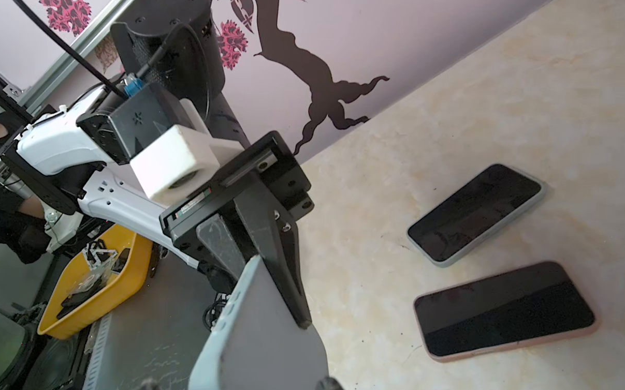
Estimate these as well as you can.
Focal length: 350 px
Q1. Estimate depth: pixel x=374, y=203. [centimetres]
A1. Maybe 59.7 cm.

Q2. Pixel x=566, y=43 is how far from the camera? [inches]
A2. About 24.5 in from the camera.

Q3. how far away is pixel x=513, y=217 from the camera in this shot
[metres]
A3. Roughly 0.481 m.

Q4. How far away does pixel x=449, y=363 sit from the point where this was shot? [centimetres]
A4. Approximately 41.0 cm.

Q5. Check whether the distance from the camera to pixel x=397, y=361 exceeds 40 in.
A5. no

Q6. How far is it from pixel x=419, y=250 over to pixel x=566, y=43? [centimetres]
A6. Roughly 38.1 cm in a straight line.

